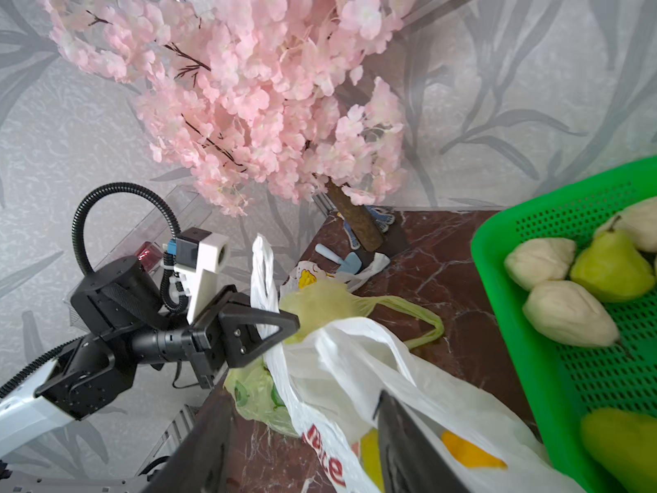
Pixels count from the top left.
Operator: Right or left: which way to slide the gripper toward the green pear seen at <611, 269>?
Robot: right
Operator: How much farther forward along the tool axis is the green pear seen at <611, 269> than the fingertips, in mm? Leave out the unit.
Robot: 230
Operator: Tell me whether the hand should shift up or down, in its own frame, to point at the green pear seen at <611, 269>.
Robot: down
